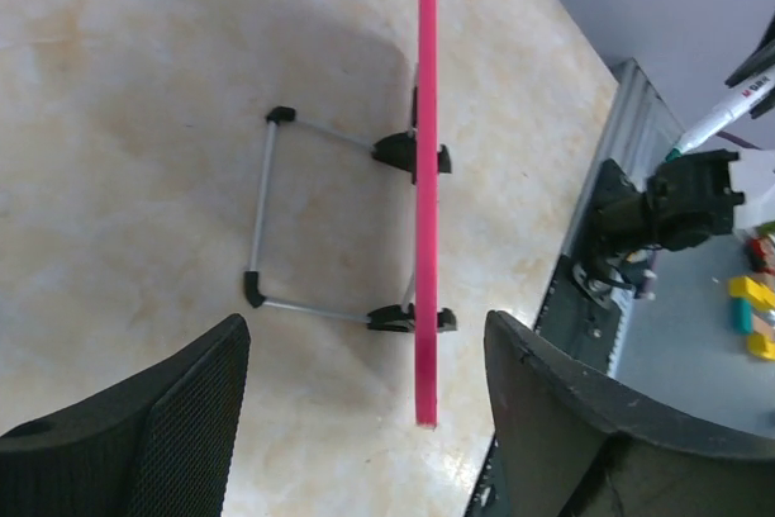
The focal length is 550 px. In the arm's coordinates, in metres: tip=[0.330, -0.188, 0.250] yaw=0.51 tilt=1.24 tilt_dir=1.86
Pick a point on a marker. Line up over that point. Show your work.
Marker: pixel (751, 90)
Going straight down, the gripper lands at: (166, 383)
Error right in the image: about 0.171 m
Error up in the image: about 0.113 m
Image right, in the arm's axes = (cos(yaw), sin(yaw)) = (cos(0.51), sin(0.51)) = (0.873, 0.488)
Image up, in the arm's axes = (-sin(yaw), cos(yaw)) = (-0.488, 0.873)
Move = error right * image right + error up * image up = 0.171 * (0.873, 0.488) + 0.113 * (-0.488, 0.873) = (0.094, 0.182) m
Goal = tip + move = (0.330, -0.188) + (0.094, 0.182) = (0.424, -0.006) m
Distance to move = sqrt(0.094^2 + 0.182^2) = 0.205 m
Lined up before moving (within 0.02 m)? 0.205 >= 0.02, so no
